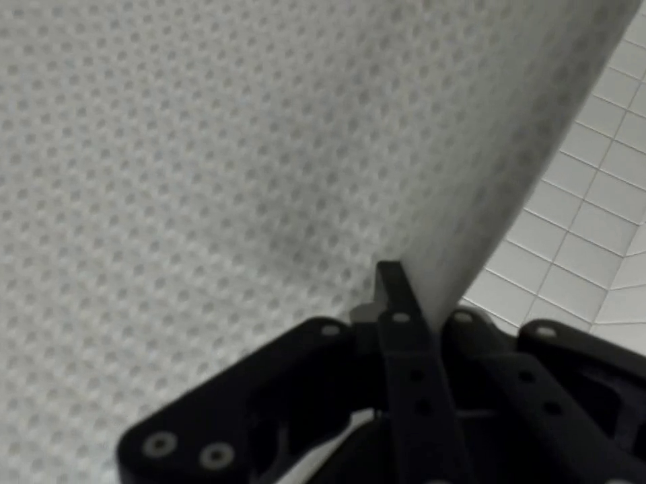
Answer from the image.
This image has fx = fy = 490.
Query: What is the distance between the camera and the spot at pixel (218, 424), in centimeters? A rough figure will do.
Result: approximately 9cm
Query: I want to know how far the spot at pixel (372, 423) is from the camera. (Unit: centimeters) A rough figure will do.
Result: approximately 9cm
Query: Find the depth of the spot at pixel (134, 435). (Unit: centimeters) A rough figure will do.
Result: approximately 8cm
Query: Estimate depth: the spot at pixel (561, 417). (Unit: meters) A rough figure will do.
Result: approximately 0.09m
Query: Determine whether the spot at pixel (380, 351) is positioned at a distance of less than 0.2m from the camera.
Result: yes
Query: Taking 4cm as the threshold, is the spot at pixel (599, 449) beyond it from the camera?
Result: yes
